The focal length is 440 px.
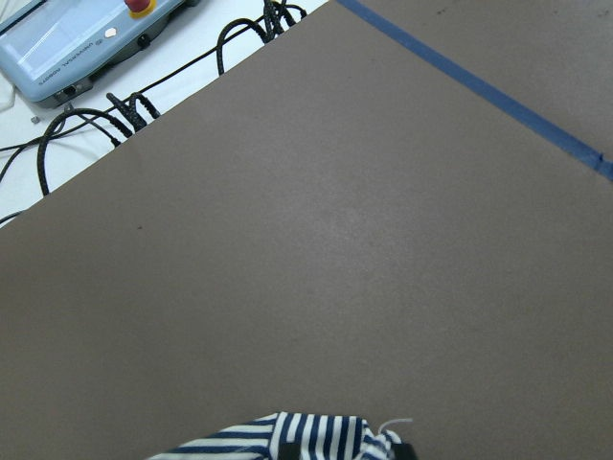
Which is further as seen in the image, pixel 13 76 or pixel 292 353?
pixel 13 76

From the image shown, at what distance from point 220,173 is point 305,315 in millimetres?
114

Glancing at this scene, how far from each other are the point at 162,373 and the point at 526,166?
0.712 ft

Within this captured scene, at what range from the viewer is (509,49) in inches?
10.90

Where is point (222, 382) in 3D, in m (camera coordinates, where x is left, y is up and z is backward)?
(0.041, -0.075, -0.214)

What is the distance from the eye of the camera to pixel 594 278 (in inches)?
7.80

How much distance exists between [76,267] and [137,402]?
3.99 inches

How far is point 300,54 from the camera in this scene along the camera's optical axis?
12.72 inches

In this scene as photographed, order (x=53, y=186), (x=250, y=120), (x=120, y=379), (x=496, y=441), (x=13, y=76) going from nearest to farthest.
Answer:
1. (x=496, y=441)
2. (x=120, y=379)
3. (x=250, y=120)
4. (x=53, y=186)
5. (x=13, y=76)

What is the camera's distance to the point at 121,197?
29.5cm

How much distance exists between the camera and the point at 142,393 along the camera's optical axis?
222 mm

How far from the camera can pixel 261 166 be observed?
27.9 centimetres

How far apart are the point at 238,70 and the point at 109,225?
0.480 ft

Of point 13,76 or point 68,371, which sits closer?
point 68,371

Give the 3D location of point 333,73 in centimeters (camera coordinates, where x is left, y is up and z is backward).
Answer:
(-1.8, 10.7, -30.5)

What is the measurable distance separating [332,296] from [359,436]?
0.065m

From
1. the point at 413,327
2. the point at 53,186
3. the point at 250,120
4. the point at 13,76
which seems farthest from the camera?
the point at 13,76

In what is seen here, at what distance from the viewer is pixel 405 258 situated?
0.225 meters

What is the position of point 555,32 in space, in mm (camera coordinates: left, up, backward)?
(-154, 122, -275)

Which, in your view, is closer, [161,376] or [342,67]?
[161,376]

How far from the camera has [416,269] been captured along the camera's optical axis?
221 mm

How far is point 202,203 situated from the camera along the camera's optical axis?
0.903 ft

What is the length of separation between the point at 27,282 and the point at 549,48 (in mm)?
354
